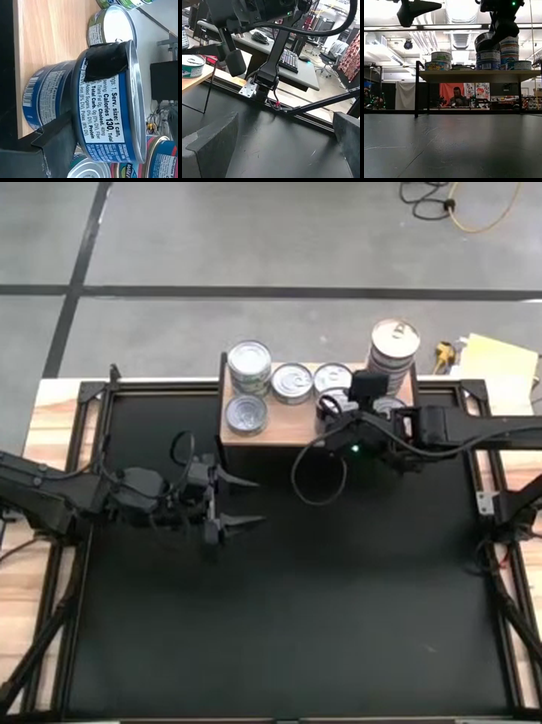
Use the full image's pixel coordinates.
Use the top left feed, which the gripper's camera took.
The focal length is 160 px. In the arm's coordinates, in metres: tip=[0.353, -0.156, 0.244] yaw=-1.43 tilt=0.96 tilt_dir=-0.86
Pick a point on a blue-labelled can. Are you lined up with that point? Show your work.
Blue-labelled can: at (106, 107)
Going straight down, the gripper lands at: (5, 108)
Offset right in the image ≈ -0.027 m (as if seen from straight overhead; perspective puts the point's pixel right of the landing spot)
Offset up in the image ≈ 0.006 m
Image right, in the arm's axes = (cos(yaw), sin(yaw)) = (cos(-1.43), sin(-1.43)) = (0.140, -0.990)
Image up, in the arm's axes = (-sin(yaw), cos(yaw)) = (0.990, 0.140)
Move = offset right × image right + offset up × image up = -0.027 × (0.140, -0.990) + 0.006 × (0.990, 0.140) = (0.002, 0.028) m
Target = tip + move = (0.353, -0.156) + (0.002, 0.028) = (0.355, -0.128) m
Distance to move = √(0.002² + 0.028²) = 0.028 m
Lined up (within 0.02 m)? 0.028 ≥ 0.02, so no
